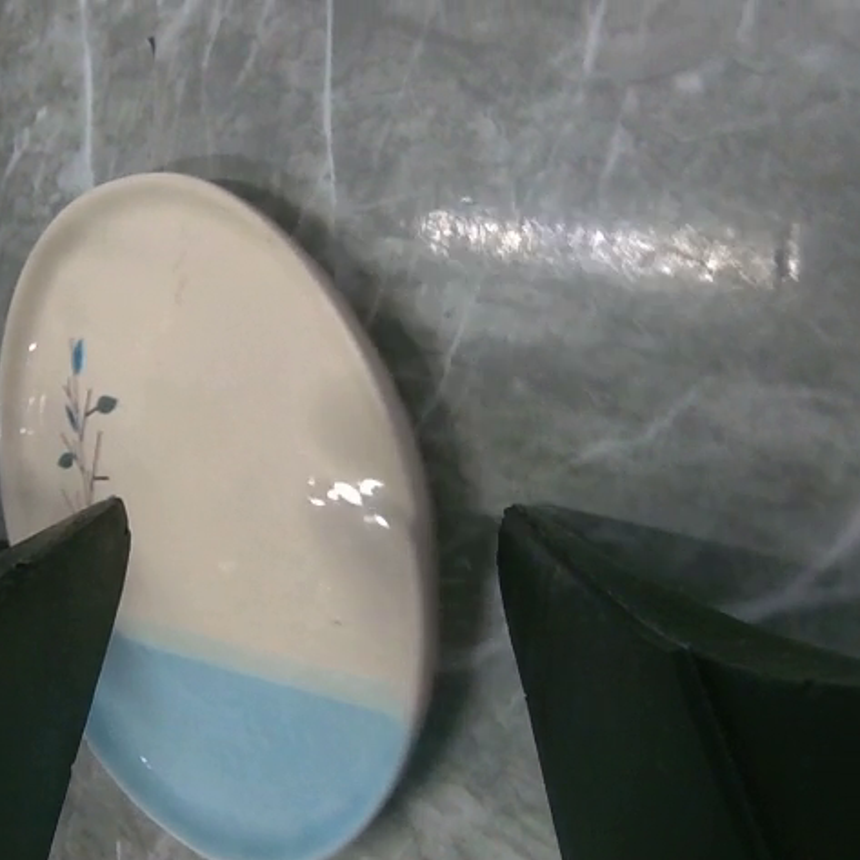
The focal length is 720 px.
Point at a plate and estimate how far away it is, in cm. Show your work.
Location: (188, 375)
Edges: (96, 190), (349, 839)
Span in pixels = sqrt((349 - 96)^2 + (839 - 190)^2) = 697 px
Physical span: about 20.0 cm
Depth = focal length * physical span / span in pixels = 720 * 20.0 / 697 = 20.7 cm
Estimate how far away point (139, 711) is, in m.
0.26
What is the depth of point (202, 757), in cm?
23.5
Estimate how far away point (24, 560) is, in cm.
10.6
